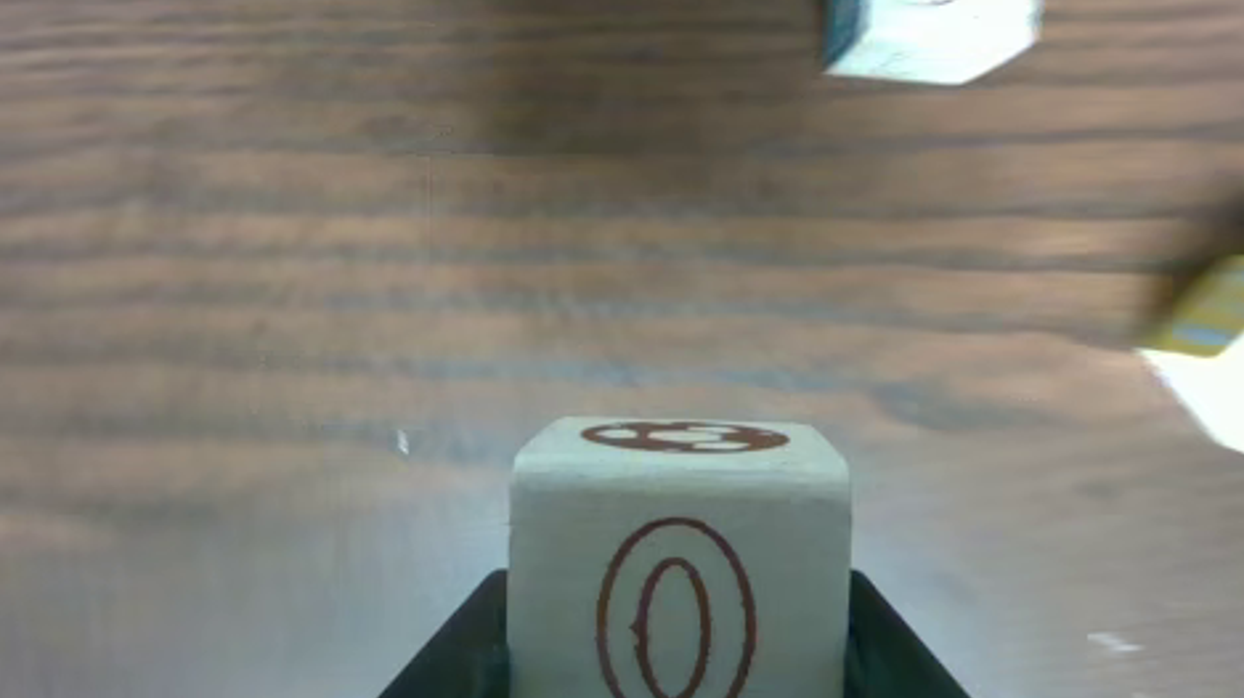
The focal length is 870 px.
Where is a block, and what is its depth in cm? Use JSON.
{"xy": [677, 513], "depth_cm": 7.8}
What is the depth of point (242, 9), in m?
0.179
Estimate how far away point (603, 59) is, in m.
0.183
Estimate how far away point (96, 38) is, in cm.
17.8
